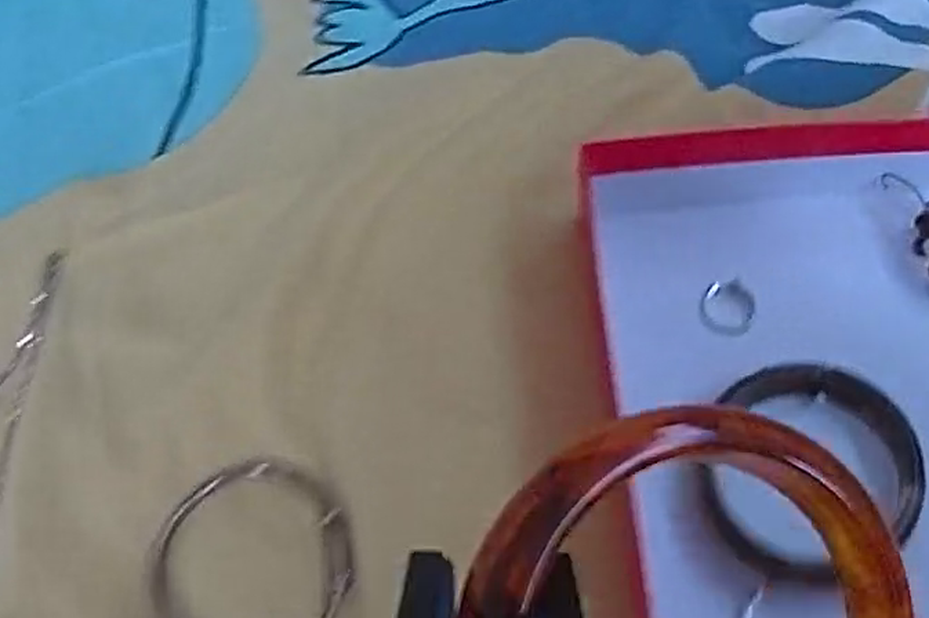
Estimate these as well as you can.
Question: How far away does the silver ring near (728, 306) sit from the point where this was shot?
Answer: roughly 0.288 m

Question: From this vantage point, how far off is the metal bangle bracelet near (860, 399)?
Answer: roughly 0.256 m

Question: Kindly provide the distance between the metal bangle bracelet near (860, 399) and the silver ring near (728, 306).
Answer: roughly 0.058 m

